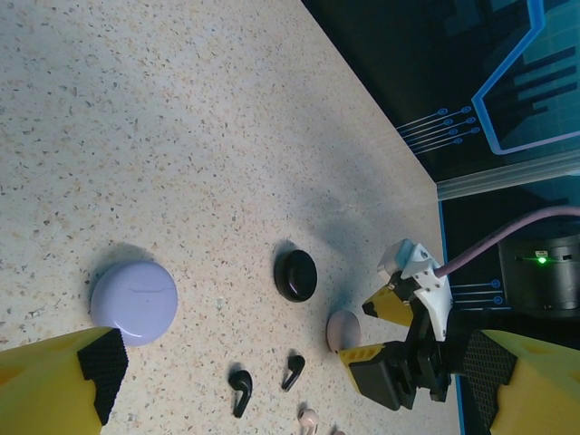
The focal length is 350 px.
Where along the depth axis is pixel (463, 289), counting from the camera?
Roughly 32.5in.
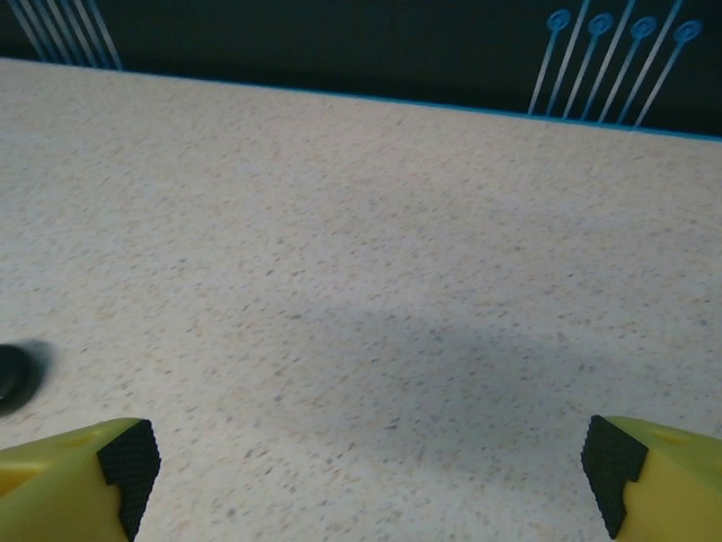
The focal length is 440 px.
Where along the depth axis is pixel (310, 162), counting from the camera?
Roughly 16.6in.
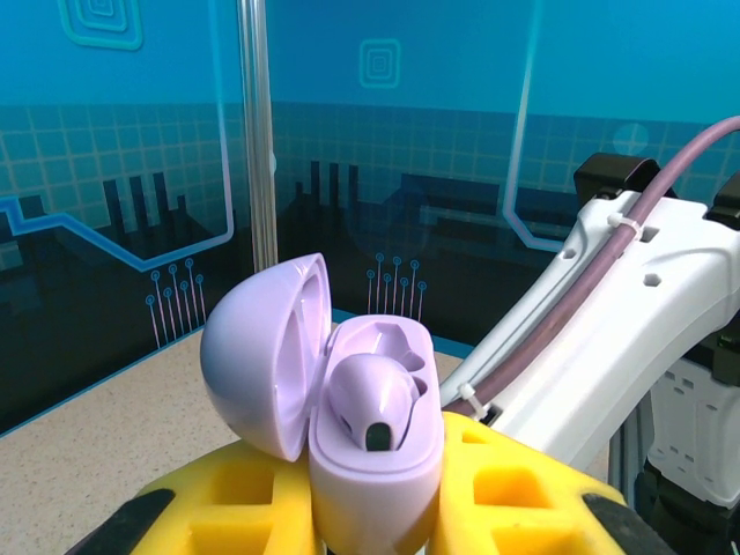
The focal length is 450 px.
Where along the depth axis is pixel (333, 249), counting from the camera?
Roughly 36.4in.
